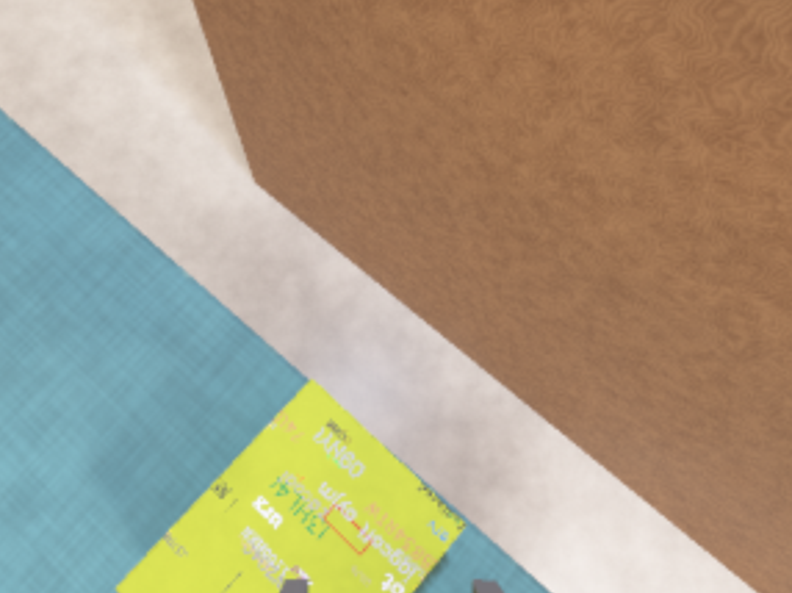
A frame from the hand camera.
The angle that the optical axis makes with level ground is 75 deg.
